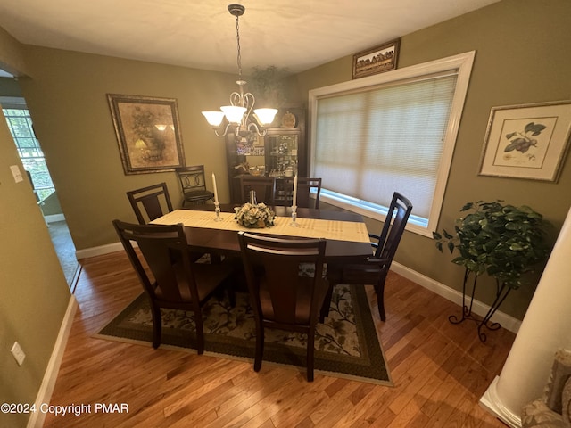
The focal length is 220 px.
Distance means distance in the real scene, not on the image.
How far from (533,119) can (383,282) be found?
61.4 inches

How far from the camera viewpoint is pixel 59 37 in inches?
84.4

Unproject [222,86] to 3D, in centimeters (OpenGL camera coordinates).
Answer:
(-97, 197, -343)

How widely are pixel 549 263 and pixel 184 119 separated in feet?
12.8

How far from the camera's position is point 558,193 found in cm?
151

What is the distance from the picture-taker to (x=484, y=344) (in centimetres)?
173

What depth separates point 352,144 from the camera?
3.06 m

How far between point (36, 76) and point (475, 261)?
178 inches

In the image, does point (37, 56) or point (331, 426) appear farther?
point (37, 56)

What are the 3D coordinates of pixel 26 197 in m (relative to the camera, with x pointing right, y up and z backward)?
(-1.92, 0.12, -1.65)

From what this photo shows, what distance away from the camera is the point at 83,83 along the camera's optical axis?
2602mm

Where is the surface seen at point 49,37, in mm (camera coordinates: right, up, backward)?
(-2266, 1700, -2137)

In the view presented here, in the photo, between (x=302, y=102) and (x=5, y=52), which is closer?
(x=5, y=52)

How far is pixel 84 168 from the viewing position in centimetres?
278

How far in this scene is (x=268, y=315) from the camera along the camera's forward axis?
144 cm

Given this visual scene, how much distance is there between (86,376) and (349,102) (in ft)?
12.2

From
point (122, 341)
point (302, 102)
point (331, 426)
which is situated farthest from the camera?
point (302, 102)

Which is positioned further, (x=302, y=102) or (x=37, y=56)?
(x=302, y=102)

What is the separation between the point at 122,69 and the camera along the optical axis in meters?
2.77

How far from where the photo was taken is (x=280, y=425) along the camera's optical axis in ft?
4.14

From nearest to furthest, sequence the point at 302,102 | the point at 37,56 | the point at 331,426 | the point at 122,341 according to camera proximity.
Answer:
the point at 331,426 < the point at 122,341 < the point at 37,56 < the point at 302,102

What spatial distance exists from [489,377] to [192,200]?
3611mm

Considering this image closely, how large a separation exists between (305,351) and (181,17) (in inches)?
113
